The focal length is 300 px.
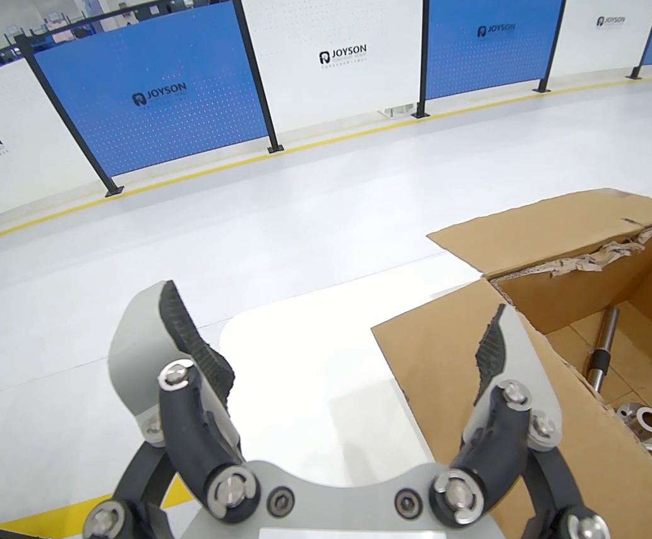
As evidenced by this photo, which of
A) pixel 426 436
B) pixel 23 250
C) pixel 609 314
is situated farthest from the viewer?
pixel 23 250

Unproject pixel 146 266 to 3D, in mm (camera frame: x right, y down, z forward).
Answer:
(-1024, -20, 1756)

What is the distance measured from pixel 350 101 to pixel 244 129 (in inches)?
37.41

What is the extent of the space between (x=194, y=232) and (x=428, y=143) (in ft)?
6.214

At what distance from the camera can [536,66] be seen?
2.897 metres

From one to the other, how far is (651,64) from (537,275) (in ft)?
16.995

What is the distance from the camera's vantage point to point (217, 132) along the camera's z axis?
254.7 centimetres

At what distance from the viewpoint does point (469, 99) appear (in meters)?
3.026

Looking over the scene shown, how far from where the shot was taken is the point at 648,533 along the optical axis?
0.419ft

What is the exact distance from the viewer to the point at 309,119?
2.720m

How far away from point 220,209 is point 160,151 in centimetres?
92.9

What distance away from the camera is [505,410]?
0.075 metres

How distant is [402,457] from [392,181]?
6.498 feet

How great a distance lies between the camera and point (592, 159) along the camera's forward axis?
2009mm

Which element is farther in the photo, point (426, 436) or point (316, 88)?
point (316, 88)

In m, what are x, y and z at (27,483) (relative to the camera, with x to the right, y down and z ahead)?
(-1.061, 0.747, 0.958)

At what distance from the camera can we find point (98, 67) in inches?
82.99

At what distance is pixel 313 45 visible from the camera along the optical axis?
2.399 meters

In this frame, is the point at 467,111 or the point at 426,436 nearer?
the point at 426,436

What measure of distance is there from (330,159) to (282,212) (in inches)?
30.23

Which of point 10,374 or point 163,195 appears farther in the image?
point 163,195

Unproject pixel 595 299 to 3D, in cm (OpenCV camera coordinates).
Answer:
(35.9, 3.8, 37.2)

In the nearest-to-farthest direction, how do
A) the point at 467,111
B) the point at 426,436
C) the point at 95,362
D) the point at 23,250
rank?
1. the point at 426,436
2. the point at 95,362
3. the point at 23,250
4. the point at 467,111
